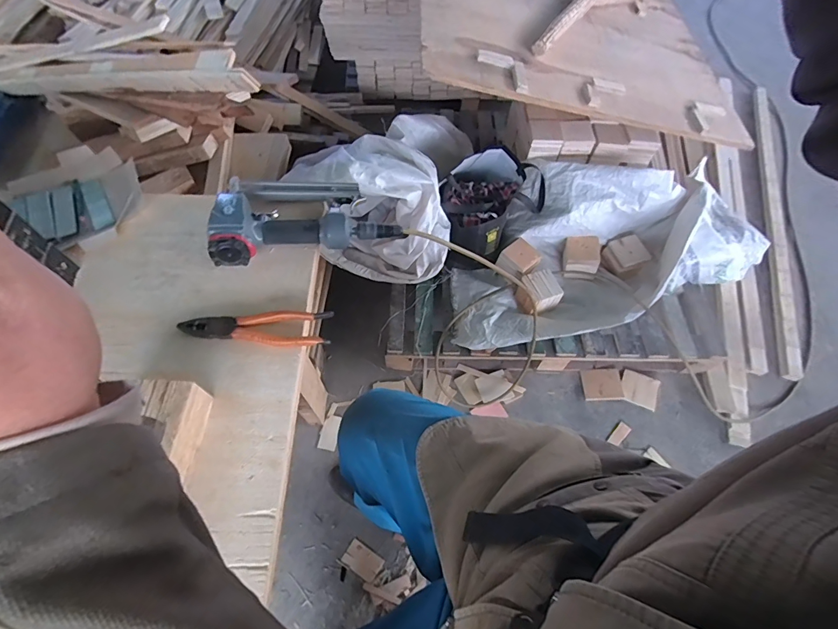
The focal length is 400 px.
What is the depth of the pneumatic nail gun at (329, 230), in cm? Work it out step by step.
Edges: (211, 260), (400, 226)
Actual span parallel to the image plane ≈ 30.1 cm
Span in pixels = √((400 − 211)² + (260 − 226)²) = 192 px
Depth = focal length × actual span / span in pixels = 400 × 30.1 / 192 = 62.7 cm
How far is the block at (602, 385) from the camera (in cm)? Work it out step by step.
Edges: (581, 385), (622, 385)
Actual span parallel to the image plane ≈ 12.1 cm
Span in pixels = 622 − 581 = 41 px
Depth = focal length × actual span / span in pixels = 400 × 12.1 / 41 = 118.0 cm
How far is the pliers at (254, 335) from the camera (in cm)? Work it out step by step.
Edges: (176, 326), (333, 313)
Actual span parallel to the image plane ≈ 21.4 cm
Span in pixels = √((333 − 176)² + (326 − 313)²) = 158 px
Depth = focal length × actual span / span in pixels = 400 × 21.4 / 158 = 54.2 cm
